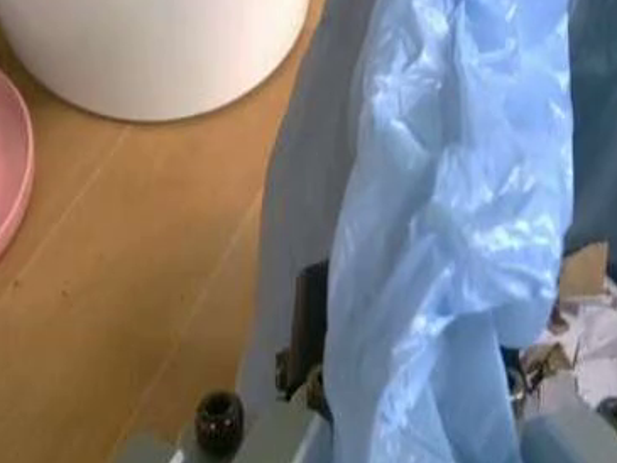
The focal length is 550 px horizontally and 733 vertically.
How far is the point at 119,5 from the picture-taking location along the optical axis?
18.52 inches

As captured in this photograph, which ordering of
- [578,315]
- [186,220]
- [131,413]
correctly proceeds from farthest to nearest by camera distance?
[186,220] > [131,413] > [578,315]

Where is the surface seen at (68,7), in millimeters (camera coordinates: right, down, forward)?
(-202, -141, 479)

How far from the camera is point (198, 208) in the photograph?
0.54 meters

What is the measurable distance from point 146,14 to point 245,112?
5.46 inches

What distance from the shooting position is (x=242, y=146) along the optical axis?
57.2 centimetres

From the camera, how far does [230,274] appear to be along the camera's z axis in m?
0.51

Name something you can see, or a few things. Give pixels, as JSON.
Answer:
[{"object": "blue bag", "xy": [453, 234]}]

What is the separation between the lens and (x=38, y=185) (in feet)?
1.75

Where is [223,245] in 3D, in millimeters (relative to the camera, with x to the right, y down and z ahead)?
(-79, 11, 525)

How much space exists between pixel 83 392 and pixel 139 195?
15.0cm

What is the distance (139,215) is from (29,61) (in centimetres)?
16.6

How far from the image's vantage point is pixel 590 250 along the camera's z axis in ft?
0.76

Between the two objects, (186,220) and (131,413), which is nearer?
(131,413)

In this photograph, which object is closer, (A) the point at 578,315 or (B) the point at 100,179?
(A) the point at 578,315

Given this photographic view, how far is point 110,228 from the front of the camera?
20.51 inches

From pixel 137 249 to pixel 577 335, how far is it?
1.302 feet

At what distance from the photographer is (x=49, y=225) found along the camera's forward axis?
20.38 inches
